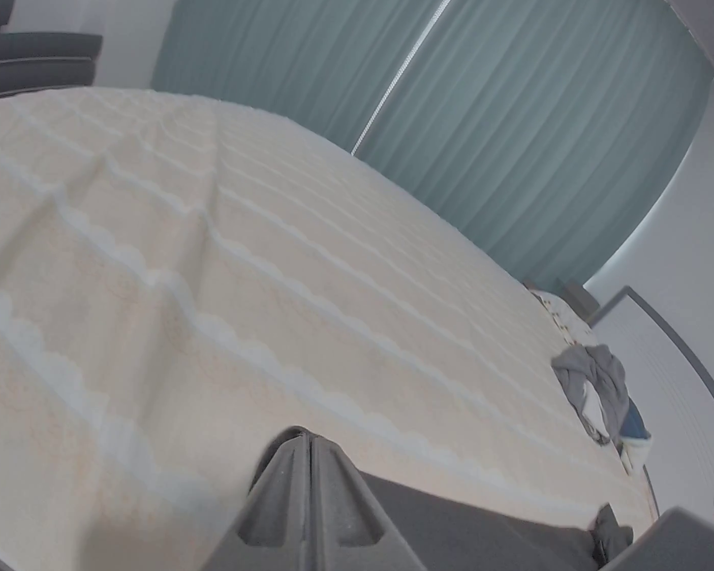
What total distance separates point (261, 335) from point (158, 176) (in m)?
0.199

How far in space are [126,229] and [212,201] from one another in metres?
0.090

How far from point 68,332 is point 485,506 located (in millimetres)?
273

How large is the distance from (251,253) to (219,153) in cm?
22.7

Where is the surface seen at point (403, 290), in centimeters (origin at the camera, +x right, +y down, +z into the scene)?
(5.4, 0.6, 31.2)

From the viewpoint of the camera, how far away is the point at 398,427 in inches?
6.15

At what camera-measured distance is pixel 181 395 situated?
9.4cm

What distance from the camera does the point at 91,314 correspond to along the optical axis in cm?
8.8

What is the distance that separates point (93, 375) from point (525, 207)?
184.7 centimetres

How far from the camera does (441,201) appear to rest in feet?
4.982

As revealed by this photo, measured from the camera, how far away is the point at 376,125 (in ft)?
4.510

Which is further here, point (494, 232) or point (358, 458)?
point (494, 232)

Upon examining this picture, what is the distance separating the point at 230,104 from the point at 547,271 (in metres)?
1.961

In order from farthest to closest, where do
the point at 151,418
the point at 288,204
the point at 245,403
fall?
1. the point at 288,204
2. the point at 245,403
3. the point at 151,418

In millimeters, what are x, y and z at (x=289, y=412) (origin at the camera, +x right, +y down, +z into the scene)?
(-33, 65, 122)

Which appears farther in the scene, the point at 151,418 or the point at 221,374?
the point at 221,374

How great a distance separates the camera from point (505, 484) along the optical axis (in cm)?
17.2

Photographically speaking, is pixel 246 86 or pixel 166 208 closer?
pixel 166 208

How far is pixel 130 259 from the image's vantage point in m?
0.124

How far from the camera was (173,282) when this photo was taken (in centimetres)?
12.8

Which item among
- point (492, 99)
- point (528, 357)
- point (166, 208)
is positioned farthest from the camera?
point (492, 99)

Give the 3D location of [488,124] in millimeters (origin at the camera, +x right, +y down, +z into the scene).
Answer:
(737, -873, 1288)

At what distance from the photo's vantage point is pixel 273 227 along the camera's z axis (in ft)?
0.812
